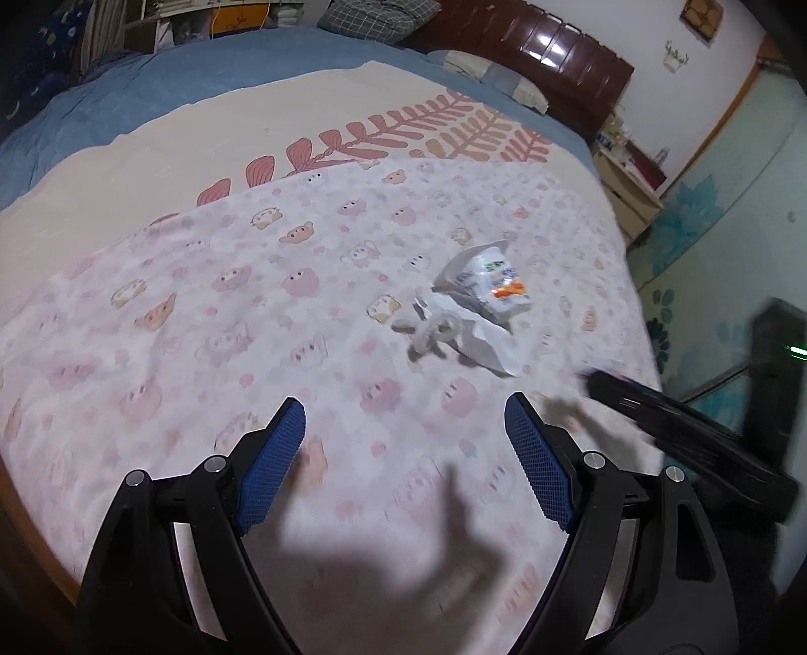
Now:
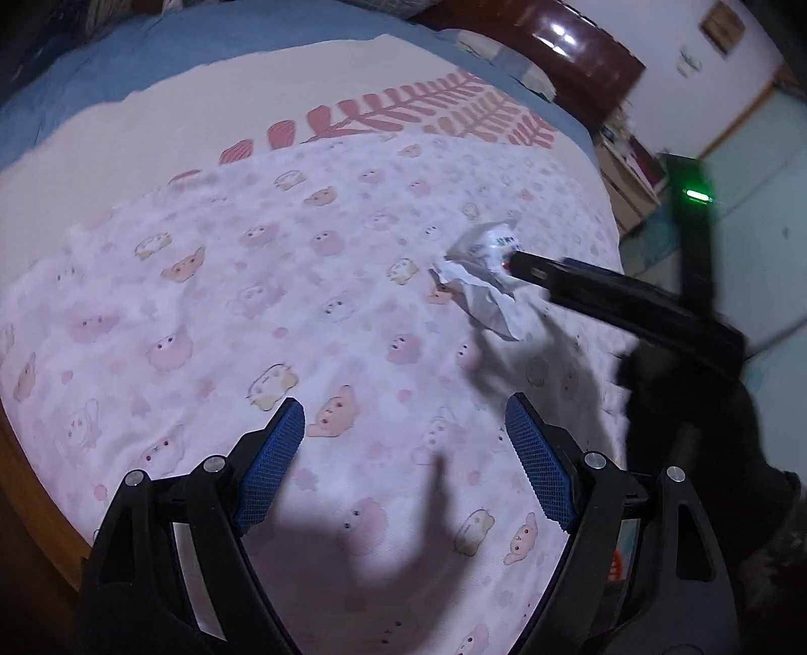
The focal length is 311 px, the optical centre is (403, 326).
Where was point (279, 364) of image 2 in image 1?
[245, 413]
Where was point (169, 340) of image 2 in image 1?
[141, 390]
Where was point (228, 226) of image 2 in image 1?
[200, 271]
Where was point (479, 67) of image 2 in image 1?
[468, 86]
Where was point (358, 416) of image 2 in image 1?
[327, 470]
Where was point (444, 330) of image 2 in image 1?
[428, 370]
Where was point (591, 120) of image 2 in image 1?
[586, 129]
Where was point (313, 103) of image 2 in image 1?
[294, 136]
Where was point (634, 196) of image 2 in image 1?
[637, 202]
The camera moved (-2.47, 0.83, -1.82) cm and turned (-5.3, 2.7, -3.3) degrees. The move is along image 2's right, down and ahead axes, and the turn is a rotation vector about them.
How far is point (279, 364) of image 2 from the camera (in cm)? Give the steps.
Same point in image 1: (245, 413)
Lens distortion: too large to triangulate
Depth ≈ 16.7 cm
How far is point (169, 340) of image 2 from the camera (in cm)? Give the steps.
Same point in image 1: (141, 390)
Lens distortion: too large to triangulate
Depth ≈ 14.2 cm
